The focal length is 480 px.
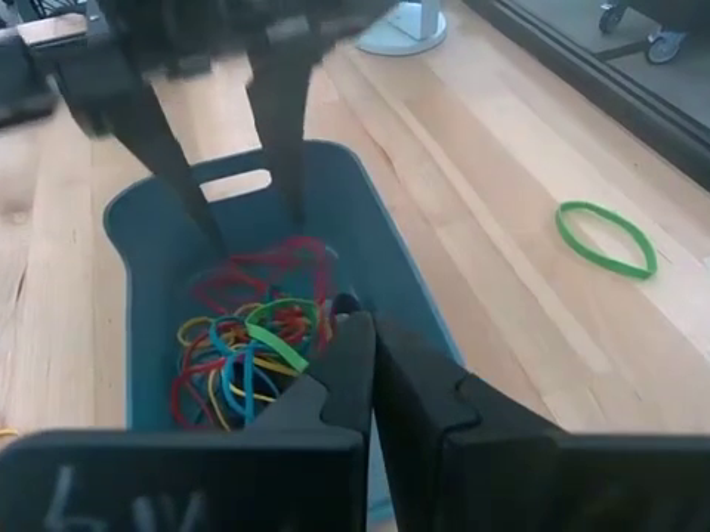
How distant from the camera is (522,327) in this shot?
0.941 ft

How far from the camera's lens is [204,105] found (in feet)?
1.503

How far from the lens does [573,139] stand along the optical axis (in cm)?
39.8

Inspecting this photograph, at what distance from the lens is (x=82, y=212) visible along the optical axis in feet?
1.208

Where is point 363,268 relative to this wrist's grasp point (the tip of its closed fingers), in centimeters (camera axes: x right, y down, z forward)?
(0.1, -1.7, 18.2)

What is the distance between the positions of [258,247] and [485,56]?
327 millimetres

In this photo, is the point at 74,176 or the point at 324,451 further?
the point at 74,176

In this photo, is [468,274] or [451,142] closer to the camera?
[468,274]

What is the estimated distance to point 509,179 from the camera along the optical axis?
0.370m

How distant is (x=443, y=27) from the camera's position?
0.513 metres

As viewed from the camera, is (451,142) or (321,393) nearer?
(321,393)

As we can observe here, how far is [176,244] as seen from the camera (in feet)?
0.921

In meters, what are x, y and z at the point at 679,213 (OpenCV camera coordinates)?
(0.221, -0.036, 0.340)

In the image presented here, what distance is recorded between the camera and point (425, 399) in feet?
0.231

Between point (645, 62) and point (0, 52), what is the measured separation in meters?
2.436

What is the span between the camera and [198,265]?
299 mm

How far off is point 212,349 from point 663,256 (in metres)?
0.287

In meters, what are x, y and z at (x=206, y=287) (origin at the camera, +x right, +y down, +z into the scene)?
(-0.094, 0.014, 0.298)

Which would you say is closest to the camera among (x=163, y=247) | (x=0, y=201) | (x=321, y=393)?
(x=321, y=393)

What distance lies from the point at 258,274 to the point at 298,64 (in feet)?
0.478

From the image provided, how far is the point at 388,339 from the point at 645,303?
26.2 cm

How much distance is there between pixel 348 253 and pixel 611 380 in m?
0.163

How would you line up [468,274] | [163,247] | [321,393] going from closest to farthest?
[321,393] < [163,247] < [468,274]

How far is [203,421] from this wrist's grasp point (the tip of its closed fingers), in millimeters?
174

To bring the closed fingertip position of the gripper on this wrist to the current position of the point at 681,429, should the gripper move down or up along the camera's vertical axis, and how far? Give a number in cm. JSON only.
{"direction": "down", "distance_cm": 6.2}

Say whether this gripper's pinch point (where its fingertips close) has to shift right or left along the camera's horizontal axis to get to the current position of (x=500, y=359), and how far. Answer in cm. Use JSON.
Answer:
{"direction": "right", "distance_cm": 7.8}

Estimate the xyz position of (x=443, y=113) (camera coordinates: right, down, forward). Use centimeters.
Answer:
(7.7, -13.5, 43.0)
